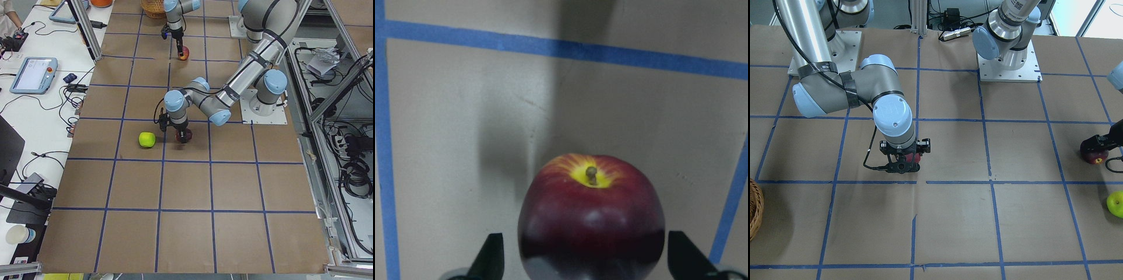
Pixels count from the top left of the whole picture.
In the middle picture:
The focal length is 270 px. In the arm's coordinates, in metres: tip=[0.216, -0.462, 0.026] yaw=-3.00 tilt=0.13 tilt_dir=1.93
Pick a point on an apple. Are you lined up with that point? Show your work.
Apple: at (590, 221)
Spot straight below the gripper: (583, 238)
Error right in the picture: about 0.002 m
Error up in the picture: about 0.025 m
Picture right, in the arm's axes = (cos(yaw), sin(yaw)) = (cos(-3.00), sin(-3.00)) = (-0.990, -0.141)
Picture up, in the arm's axes = (-sin(yaw), cos(yaw)) = (0.141, -0.990)
Move = error right * picture right + error up * picture up = 0.002 * (-0.990, -0.141) + 0.025 * (0.141, -0.990) = (0.002, -0.025) m
Goal = tip + move = (0.216, -0.462) + (0.002, -0.025) = (0.218, -0.487) m
Distance to move = sqrt(0.002^2 + (-0.025)^2) = 0.025 m
Lined up (within 0.02 m)? 0.025 >= 0.02, so no
